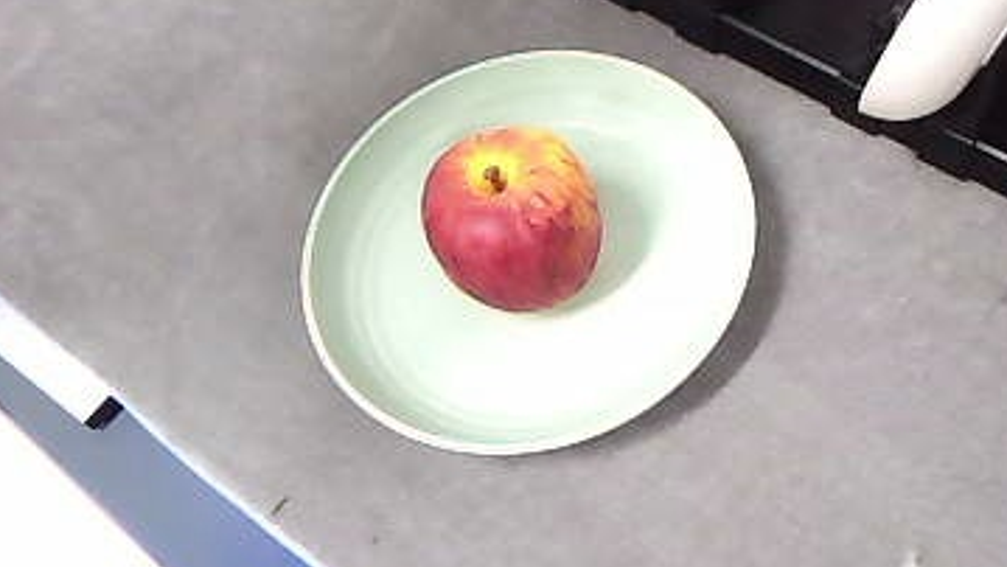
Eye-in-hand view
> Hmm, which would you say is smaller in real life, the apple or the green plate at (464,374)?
the apple
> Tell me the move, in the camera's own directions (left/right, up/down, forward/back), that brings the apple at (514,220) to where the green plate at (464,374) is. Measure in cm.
2.5cm to the left, 6.0cm down and 4.7cm forward
